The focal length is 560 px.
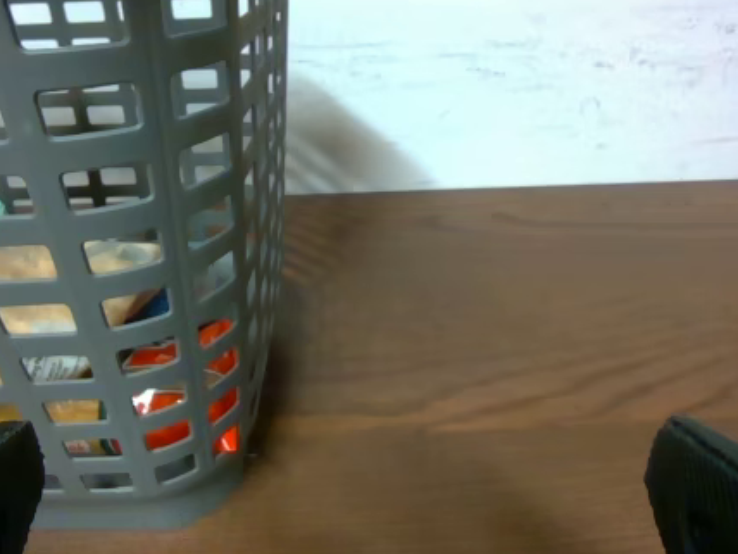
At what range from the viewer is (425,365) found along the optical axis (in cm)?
37.8

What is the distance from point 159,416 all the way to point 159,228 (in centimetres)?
8.4

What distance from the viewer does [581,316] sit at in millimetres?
423

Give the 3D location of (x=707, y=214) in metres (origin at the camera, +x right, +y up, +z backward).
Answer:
(0.339, 0.062, -0.568)

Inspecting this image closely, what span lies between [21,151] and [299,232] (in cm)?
40.4

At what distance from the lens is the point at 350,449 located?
315 millimetres

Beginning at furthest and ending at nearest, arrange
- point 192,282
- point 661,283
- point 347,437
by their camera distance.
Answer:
1. point 661,283
2. point 347,437
3. point 192,282

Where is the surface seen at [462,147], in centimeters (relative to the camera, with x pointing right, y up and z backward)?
(10.1, 14.1, -60.9)

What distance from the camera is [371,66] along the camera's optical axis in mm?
557

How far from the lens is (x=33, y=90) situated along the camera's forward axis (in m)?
0.14

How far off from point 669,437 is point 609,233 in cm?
48.8

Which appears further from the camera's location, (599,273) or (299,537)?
(599,273)

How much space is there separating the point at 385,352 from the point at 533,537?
15.4 centimetres

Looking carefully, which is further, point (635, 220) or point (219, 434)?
point (635, 220)

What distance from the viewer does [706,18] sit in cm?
55.3

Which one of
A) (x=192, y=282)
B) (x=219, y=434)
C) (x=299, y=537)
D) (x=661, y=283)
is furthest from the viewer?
(x=661, y=283)

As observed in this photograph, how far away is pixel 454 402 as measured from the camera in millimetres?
347

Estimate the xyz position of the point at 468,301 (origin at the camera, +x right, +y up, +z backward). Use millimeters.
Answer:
(77, -19, -441)

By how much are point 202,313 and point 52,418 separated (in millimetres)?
74

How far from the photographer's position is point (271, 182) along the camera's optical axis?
10.98 inches

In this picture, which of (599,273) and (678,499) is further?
(599,273)

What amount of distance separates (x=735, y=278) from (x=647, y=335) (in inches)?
5.04

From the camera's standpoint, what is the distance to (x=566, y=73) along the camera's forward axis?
0.57 m
